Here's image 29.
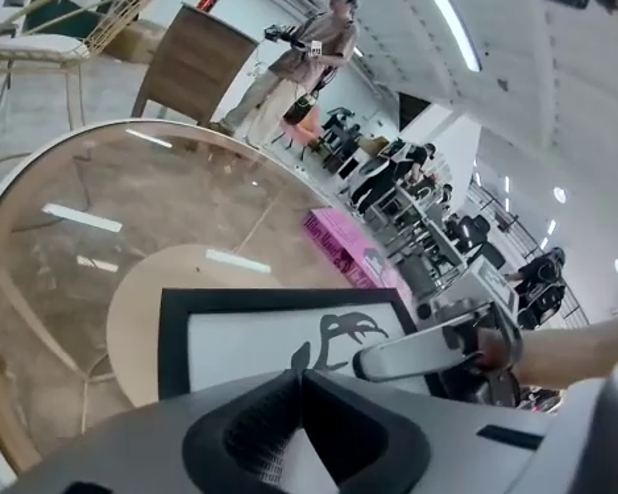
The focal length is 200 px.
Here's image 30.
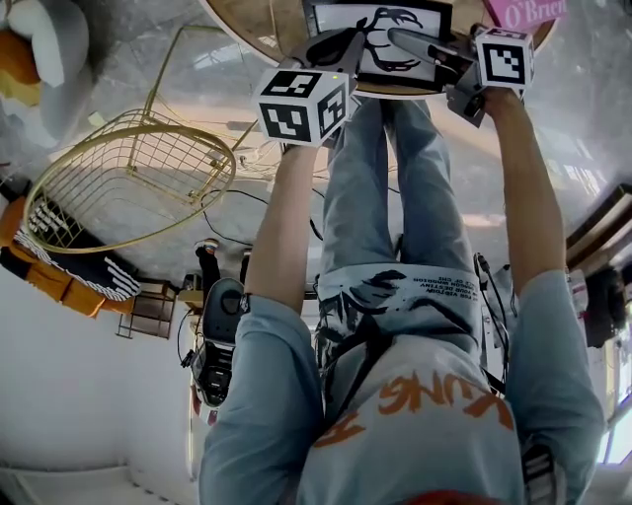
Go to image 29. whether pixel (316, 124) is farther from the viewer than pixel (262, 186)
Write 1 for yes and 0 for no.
1
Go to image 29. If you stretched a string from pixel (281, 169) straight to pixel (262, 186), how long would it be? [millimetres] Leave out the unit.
62
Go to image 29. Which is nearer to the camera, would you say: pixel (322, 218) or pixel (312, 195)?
pixel (322, 218)
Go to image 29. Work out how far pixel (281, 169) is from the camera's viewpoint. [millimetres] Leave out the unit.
446
